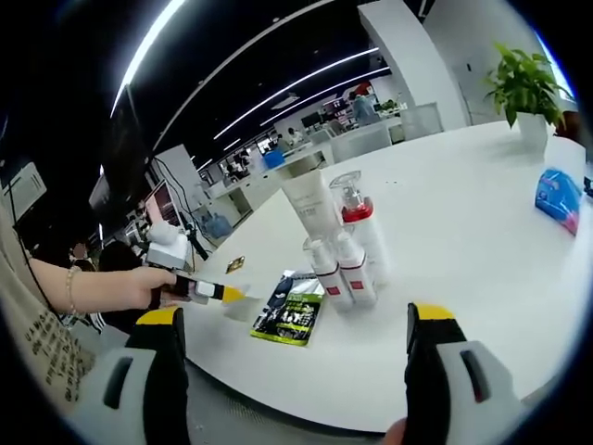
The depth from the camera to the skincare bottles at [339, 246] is 0.21m.
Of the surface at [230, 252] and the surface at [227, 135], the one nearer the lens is the surface at [230, 252].
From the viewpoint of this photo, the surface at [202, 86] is 2.33m away.
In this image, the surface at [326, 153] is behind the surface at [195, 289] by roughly 2.08m.
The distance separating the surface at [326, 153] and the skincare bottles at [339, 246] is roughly 2.35m.
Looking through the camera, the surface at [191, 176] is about 4.19m away.
